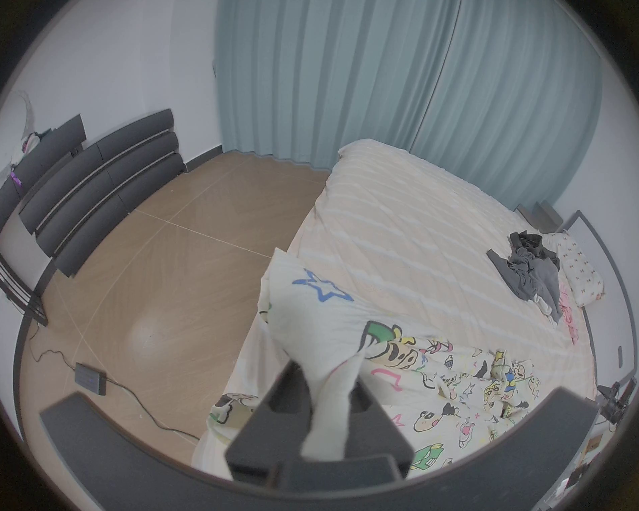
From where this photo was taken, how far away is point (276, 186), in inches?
About 47.0 inches.
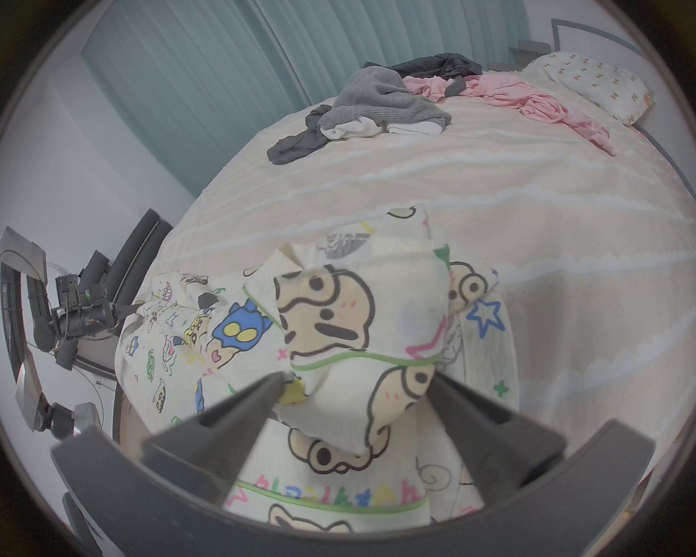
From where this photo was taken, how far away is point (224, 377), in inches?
About 4.1 inches.
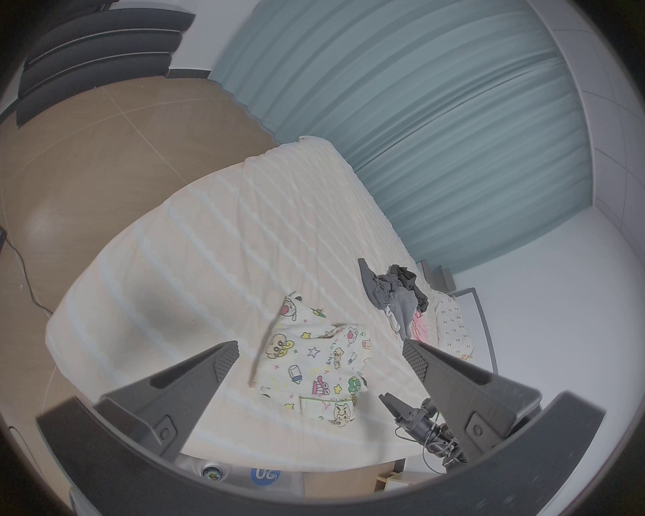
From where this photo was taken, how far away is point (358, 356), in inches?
About 16.5 inches.
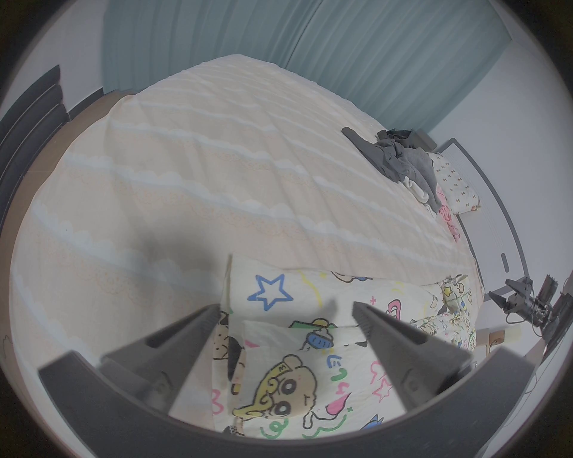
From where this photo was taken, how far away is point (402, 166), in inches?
About 13.2 inches.
